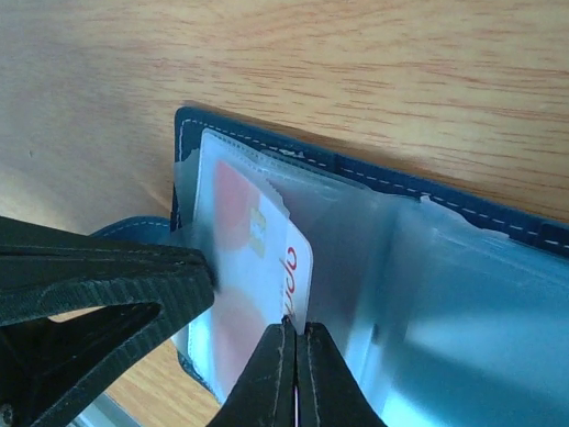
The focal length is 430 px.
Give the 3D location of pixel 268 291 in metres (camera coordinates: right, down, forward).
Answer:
(-0.004, 0.019, 0.109)

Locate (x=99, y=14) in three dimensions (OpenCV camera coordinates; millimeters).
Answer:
(-64, -68, 146)

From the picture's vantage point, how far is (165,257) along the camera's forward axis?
0.415ft

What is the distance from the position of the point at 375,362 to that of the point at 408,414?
0.014m

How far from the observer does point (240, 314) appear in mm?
122

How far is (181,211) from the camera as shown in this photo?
0.440 feet

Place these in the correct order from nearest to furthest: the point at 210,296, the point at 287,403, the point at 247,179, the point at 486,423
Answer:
the point at 287,403, the point at 486,423, the point at 247,179, the point at 210,296

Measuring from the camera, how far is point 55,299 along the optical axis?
108 millimetres

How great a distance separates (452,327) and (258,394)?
43 mm

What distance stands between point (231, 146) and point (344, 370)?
0.067 m

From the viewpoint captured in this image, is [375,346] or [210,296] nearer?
[375,346]

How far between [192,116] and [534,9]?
3.58 inches

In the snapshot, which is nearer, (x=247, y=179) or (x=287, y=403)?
(x=287, y=403)

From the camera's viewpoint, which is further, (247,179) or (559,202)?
(247,179)

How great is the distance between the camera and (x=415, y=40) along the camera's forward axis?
83 millimetres

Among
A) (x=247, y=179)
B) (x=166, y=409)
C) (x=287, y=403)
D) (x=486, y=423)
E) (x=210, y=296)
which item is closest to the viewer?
(x=287, y=403)

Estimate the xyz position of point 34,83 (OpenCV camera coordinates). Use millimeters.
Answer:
(-112, -58, 191)

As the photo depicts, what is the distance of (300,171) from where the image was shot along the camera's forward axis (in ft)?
0.335

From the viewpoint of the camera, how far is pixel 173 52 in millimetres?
128

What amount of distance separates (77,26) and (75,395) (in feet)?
0.413

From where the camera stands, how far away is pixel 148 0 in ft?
0.421

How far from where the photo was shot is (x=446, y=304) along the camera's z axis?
0.281 feet

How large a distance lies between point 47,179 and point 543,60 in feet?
0.692
